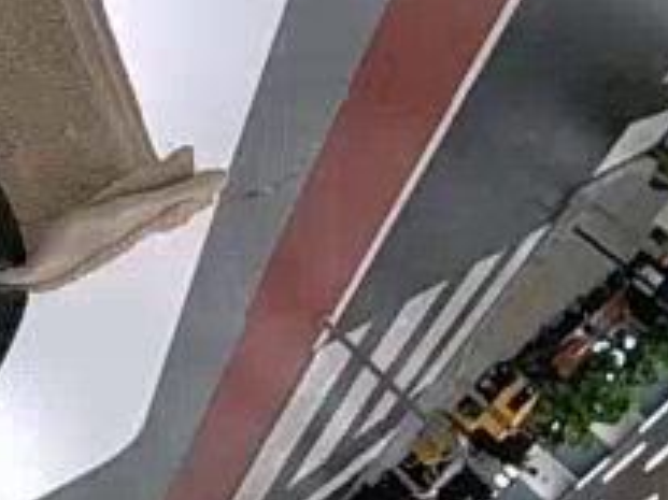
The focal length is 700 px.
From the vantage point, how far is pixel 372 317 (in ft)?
14.131

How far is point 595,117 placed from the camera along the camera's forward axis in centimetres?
510.0

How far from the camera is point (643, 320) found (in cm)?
1147.2

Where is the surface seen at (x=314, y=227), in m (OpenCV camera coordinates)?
(-0.091, -0.094, 2.997)

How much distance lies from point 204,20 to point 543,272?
7.440 meters

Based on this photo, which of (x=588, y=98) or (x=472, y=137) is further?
(x=588, y=98)

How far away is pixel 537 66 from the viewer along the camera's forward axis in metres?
3.566

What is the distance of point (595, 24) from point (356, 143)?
181.8 cm

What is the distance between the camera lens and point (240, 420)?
154.61 inches

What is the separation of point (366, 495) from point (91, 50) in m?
8.556

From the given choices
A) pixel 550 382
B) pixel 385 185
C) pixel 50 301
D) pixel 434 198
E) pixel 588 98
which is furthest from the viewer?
pixel 550 382

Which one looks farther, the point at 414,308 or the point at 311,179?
the point at 414,308

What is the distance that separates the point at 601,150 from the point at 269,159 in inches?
172.29

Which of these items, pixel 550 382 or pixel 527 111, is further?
pixel 550 382

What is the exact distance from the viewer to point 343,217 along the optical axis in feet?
10.157

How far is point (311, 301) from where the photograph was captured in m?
3.456

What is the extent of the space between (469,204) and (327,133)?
1907 millimetres

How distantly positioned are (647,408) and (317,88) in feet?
35.060

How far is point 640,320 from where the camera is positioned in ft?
37.623

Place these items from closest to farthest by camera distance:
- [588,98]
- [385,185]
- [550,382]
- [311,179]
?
[311,179]
[385,185]
[588,98]
[550,382]

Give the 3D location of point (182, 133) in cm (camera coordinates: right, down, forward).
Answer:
(-11.2, -8.5, 50.7)

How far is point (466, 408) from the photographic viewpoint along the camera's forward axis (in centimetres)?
882.5

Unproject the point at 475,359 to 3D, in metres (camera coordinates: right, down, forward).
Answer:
(1.572, 1.244, 8.051)
